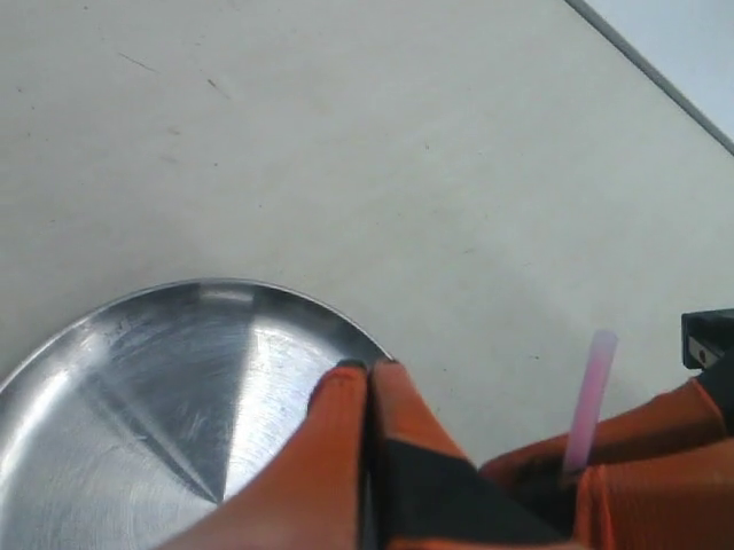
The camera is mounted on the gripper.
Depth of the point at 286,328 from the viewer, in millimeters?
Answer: 361 mm.
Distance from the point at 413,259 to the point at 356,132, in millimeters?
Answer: 124 mm.
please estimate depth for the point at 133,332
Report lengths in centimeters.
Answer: 33.1 cm.
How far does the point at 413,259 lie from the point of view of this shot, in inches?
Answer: 16.8 in.
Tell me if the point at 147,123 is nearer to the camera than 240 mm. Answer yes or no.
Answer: No.
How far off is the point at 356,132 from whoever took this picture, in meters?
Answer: 0.473 m.
